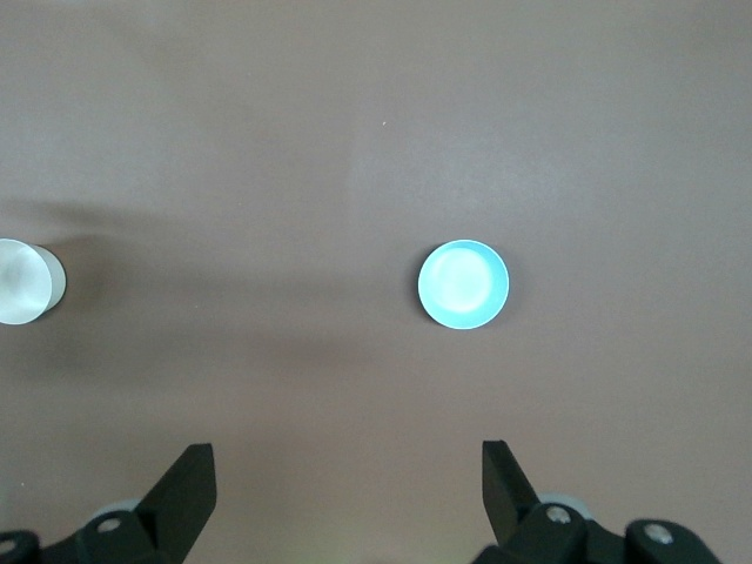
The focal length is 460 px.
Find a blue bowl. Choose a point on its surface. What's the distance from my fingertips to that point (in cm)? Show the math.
Where the fingertips would meet: at (349, 449), depth ≈ 16.4 cm
Blue bowl: at (465, 284), depth ≈ 62.6 cm
Ahead = object depth - fingertip depth = 62.6 - 16.4 = 46.2 cm
Right of the fingertips ≈ 13.0 cm
Down from the fingertips ≈ -5.8 cm
Straight-line distance = sqrt(ahead^2 + right^2 + down^2) = sqrt(46.2^2 + 13.0^2 + (-5.8)^2) = 48.3 cm
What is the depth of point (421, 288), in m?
0.614
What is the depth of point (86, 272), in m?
0.655
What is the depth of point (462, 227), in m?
0.630
